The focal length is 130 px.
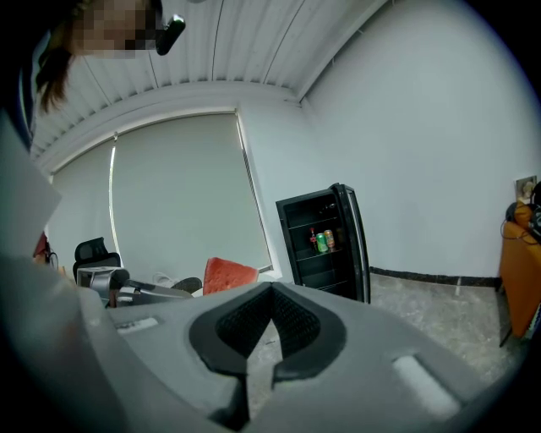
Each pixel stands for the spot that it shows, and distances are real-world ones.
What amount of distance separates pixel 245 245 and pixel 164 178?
114.9 cm

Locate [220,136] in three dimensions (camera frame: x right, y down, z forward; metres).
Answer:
(-0.620, -0.977, 1.352)

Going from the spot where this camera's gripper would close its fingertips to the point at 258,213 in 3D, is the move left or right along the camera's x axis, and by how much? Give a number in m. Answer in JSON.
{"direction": "left", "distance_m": 0.136}

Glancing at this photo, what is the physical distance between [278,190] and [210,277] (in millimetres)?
1209

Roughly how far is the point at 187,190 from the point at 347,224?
143.5cm

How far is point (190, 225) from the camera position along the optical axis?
1.170 meters

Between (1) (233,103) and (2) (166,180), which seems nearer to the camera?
(2) (166,180)

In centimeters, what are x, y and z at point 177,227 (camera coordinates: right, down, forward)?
(-94.8, 11.5, 112.0)

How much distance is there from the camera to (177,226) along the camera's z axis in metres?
1.124

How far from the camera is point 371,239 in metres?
1.249

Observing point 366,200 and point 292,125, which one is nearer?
point 366,200

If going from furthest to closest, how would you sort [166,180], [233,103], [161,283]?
[233,103], [166,180], [161,283]

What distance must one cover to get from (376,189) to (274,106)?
1.684 meters

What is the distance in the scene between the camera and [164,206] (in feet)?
3.566

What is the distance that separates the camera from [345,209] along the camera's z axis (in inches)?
24.89

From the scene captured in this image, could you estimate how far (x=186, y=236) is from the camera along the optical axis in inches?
45.02

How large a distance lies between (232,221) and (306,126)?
1.656 metres

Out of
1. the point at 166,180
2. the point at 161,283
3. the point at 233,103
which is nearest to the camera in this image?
the point at 161,283

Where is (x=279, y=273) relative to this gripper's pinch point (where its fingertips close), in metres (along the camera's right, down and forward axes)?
(0.092, 0.529, 1.132)

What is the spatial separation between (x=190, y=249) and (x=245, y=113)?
1.679 metres

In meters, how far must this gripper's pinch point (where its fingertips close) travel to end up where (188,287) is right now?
0.953

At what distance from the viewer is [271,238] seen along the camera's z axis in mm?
1230

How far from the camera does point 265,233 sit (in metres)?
1.390

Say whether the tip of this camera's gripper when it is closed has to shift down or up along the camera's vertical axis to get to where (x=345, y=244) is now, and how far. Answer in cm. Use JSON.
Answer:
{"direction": "down", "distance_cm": 11.2}

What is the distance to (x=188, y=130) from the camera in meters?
1.219

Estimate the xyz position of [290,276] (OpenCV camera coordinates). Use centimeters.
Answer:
(19.5, 60.1, 121.3)
